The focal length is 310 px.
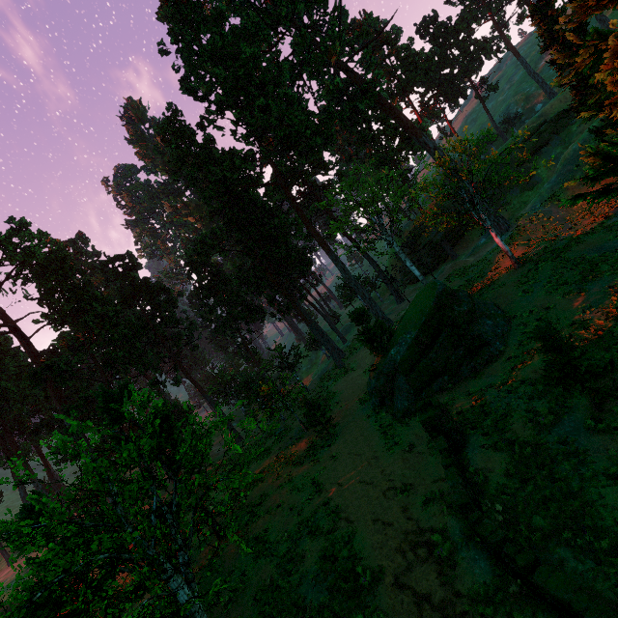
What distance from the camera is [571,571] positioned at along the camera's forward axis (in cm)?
740

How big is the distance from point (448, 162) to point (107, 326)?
125 feet

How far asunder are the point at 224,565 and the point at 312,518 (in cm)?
558

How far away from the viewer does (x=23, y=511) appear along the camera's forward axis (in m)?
12.1

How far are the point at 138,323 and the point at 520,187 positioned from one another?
5242 cm

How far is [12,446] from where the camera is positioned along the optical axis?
4031 cm

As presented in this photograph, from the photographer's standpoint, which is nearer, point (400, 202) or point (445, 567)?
point (445, 567)

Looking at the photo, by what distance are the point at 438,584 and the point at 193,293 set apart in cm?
6379

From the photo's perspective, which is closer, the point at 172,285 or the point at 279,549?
the point at 279,549

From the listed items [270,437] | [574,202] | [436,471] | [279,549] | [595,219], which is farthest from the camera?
[270,437]

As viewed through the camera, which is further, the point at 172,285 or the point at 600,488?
the point at 172,285

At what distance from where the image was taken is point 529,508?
927cm

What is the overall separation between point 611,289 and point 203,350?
2734 inches

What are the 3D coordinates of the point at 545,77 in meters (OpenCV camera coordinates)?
(42.55, -41.68, 55.69)

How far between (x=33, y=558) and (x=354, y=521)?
13400 millimetres

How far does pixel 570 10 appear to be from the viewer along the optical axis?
201 ft

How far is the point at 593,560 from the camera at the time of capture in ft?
23.9

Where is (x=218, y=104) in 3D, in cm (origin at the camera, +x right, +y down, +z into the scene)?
(-877, -1985, 3003)

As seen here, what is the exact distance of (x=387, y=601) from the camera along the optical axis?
9695 millimetres

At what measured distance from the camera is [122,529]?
7914mm

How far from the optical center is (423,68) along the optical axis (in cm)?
4431

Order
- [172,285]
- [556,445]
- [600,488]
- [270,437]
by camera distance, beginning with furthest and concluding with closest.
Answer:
[172,285], [270,437], [556,445], [600,488]

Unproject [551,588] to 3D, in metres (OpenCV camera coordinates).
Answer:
(5.06, 5.82, 6.43)
